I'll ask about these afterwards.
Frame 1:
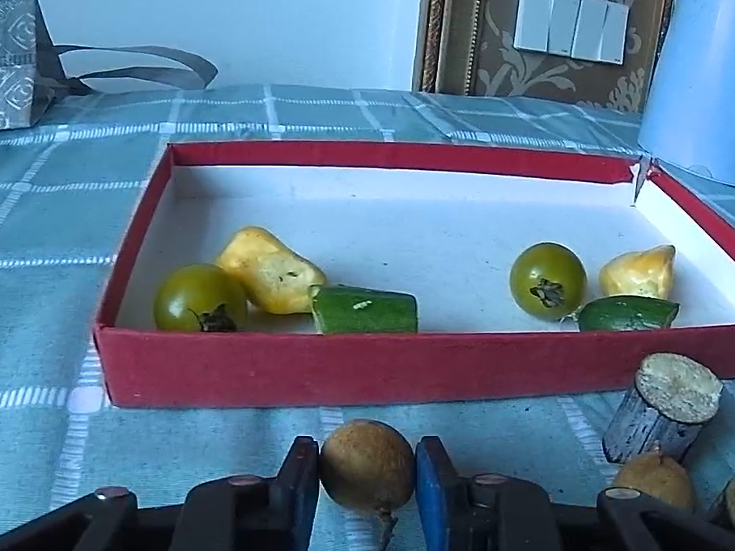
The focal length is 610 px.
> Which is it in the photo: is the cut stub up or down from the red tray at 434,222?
Down
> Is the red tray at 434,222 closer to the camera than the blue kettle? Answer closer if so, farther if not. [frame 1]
Closer
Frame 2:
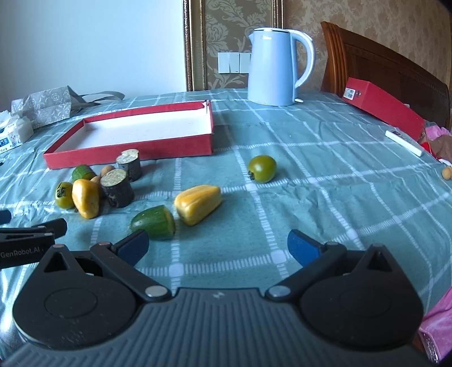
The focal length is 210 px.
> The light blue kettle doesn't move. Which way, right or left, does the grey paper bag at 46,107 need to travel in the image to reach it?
Right
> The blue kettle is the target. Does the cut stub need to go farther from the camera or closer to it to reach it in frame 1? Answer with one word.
Farther
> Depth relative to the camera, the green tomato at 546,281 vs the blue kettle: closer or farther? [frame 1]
Closer
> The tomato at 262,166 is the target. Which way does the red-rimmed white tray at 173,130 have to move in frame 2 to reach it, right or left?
Right
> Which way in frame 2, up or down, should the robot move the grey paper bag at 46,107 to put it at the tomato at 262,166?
Down
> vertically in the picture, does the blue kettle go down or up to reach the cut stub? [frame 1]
Down
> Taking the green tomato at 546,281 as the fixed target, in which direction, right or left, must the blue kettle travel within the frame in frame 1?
Left
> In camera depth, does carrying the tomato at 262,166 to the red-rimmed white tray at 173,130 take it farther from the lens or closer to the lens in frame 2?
Farther
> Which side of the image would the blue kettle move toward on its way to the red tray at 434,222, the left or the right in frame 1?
Left
